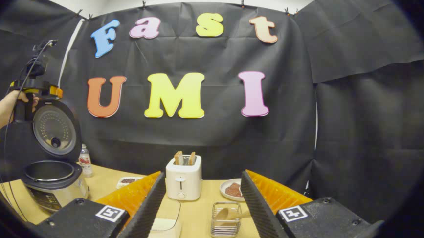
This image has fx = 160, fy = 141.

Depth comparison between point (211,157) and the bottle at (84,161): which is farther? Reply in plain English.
Between point (211,157) and the bottle at (84,161), the greater distance from the camera belongs to point (211,157).
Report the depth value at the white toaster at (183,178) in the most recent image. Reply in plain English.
Looking through the camera, the white toaster at (183,178) in the most recent image is about 51.6 cm away.
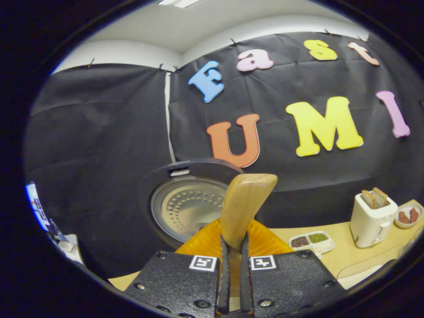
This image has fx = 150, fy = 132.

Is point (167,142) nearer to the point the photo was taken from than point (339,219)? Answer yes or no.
No.
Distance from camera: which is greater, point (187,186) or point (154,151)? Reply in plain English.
Comparing point (187,186) with point (154,151), the object at greater depth is point (154,151).
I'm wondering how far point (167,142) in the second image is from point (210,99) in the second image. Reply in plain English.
In the real scene, point (210,99) in the second image and point (167,142) in the second image are separated by 40.3 cm, point to point.
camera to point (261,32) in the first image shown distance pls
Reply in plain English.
Judging by eye, point (261,32) in the first image shown is 92.7 cm from the camera.
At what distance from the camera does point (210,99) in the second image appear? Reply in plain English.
In camera coordinates, point (210,99) in the second image has a depth of 79.4 cm.
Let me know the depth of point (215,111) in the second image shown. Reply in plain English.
Seen from the camera, point (215,111) in the second image shown lies at a depth of 78.4 cm.
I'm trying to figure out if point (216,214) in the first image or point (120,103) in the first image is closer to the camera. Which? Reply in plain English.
In the comparison between point (216,214) in the first image and point (120,103) in the first image, the closer to the camera is point (216,214) in the first image.
